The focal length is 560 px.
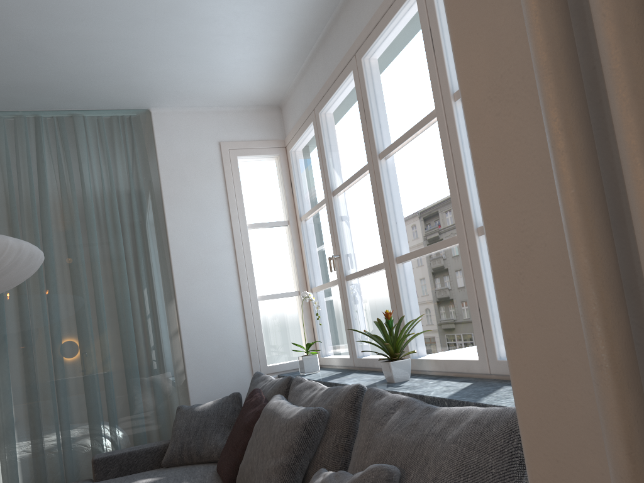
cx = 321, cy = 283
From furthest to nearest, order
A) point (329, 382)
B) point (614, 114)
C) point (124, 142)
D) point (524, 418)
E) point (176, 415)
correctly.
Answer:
point (124, 142) → point (176, 415) → point (329, 382) → point (524, 418) → point (614, 114)

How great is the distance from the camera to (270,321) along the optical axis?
31.3m

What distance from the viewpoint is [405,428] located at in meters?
1.47

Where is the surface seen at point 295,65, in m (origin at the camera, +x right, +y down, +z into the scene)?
(-0.17, -1.41, 3.58)

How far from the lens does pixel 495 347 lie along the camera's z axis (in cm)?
208

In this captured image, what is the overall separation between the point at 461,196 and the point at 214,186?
228 cm

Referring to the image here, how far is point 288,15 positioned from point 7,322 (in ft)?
8.17

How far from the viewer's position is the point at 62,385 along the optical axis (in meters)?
3.51

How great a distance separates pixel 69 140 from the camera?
3.71m

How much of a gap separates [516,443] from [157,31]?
2.80 metres

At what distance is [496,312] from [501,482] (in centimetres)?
1727

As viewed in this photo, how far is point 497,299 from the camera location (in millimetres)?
523

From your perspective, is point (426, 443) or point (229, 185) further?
point (229, 185)

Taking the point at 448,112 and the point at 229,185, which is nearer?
the point at 448,112

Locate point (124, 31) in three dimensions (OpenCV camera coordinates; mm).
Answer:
(-1037, -1323, 2917)

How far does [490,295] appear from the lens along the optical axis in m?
17.7

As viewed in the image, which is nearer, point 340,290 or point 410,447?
point 410,447

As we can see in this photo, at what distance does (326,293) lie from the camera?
3499cm

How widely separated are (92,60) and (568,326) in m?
3.36

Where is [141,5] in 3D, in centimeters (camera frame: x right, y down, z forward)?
(-89, -136, 273)

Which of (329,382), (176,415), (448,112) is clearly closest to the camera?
(448,112)

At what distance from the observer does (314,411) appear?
6.62 feet

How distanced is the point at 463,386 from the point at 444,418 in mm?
720
